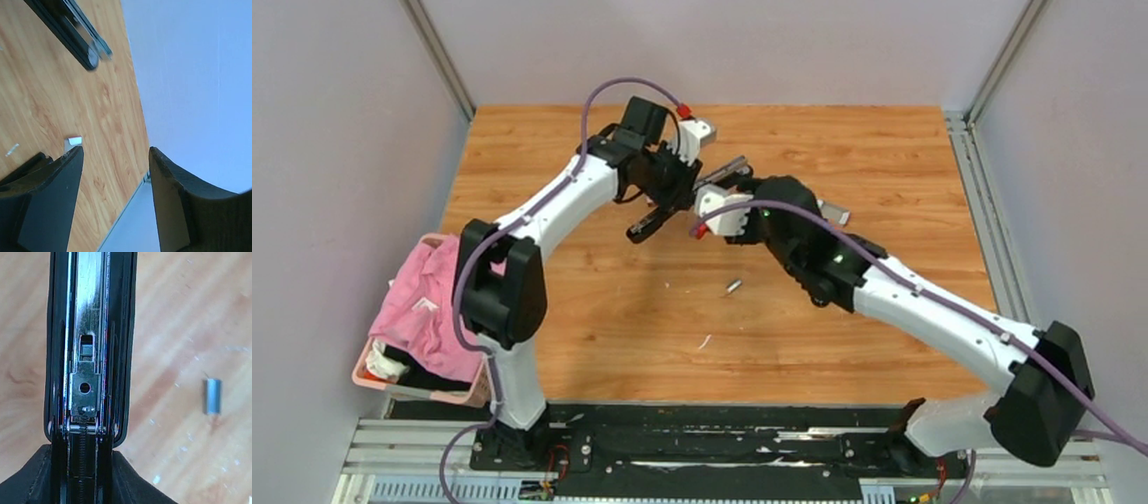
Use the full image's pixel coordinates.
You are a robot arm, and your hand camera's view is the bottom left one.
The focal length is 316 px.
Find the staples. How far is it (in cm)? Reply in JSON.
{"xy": [213, 395], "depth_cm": 28.3}
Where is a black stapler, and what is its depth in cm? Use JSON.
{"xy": [90, 324], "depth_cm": 11.6}
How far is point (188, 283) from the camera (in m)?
0.268
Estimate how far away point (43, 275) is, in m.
0.256
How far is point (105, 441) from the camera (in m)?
0.119
